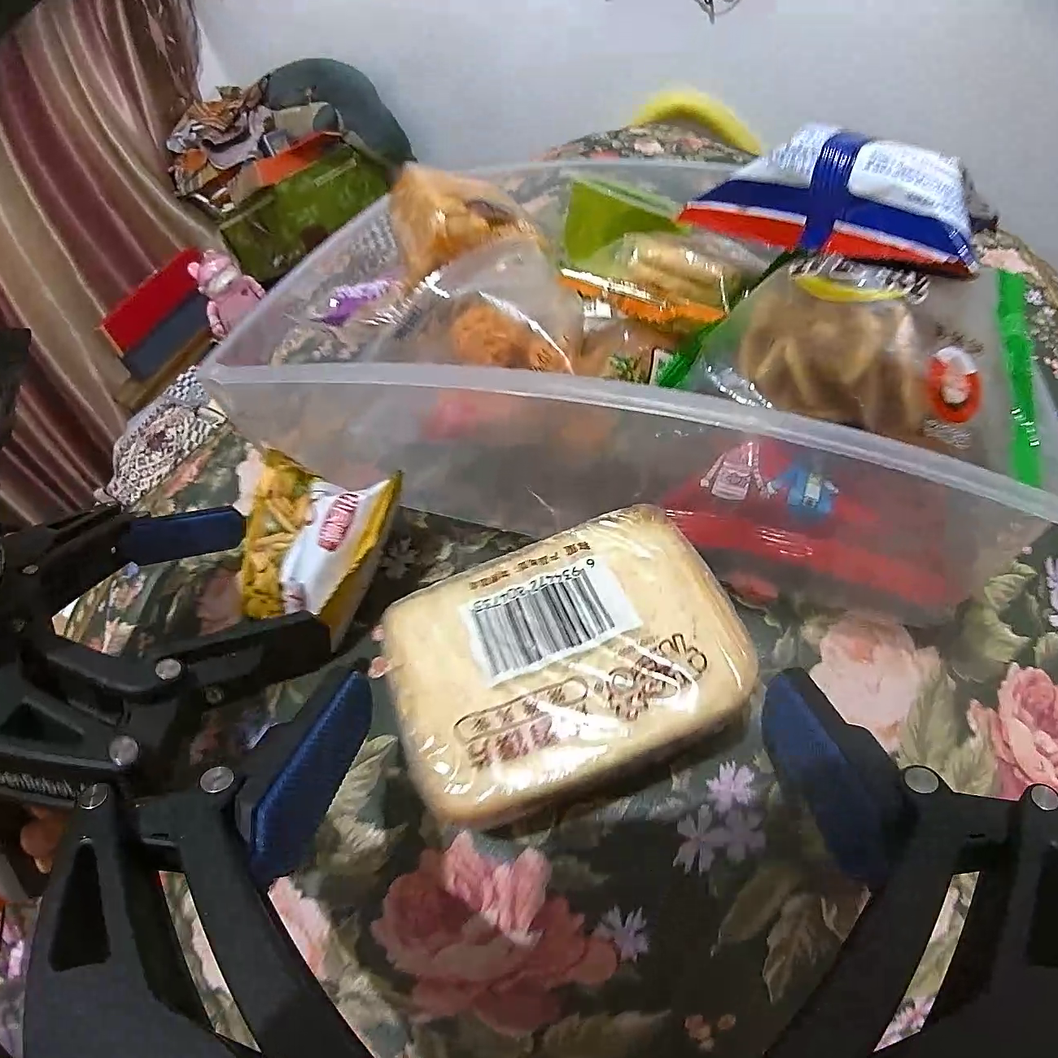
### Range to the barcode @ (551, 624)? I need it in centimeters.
about 9.1 centimeters

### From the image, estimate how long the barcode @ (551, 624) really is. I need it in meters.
about 0.030 meters

